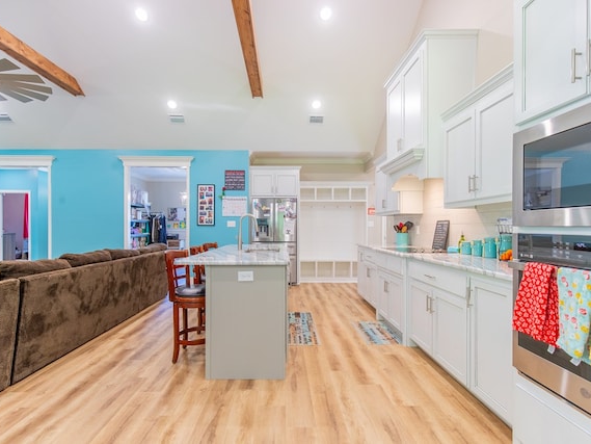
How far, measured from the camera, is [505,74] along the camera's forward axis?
2072 millimetres

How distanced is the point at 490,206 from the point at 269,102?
3956 mm

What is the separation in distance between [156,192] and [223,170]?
504 centimetres

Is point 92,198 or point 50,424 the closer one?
point 50,424

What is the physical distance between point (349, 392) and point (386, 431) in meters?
0.41

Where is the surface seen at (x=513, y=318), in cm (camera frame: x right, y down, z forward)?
(94, 42, 137)

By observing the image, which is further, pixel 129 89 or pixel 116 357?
pixel 129 89

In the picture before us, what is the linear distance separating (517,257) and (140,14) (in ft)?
16.9

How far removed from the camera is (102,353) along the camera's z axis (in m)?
2.74

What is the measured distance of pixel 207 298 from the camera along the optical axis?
7.64 ft

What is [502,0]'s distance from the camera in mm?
2676

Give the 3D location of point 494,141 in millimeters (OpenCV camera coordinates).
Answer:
(1404, -566, 2226)

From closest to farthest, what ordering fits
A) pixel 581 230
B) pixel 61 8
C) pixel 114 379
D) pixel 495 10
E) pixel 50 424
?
1. pixel 581 230
2. pixel 50 424
3. pixel 114 379
4. pixel 495 10
5. pixel 61 8

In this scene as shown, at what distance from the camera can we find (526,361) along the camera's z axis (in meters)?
1.39

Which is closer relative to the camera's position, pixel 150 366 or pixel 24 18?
pixel 150 366

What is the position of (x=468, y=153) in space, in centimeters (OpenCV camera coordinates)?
(138, -55, 251)

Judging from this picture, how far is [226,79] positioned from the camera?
5.01 m

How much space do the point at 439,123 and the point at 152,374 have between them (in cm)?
330

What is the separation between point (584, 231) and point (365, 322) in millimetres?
2869

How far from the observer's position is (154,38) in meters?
4.47

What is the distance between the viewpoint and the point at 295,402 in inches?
79.5

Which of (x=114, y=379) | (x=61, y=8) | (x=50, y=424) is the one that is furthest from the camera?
(x=61, y=8)

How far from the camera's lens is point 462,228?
3042 mm
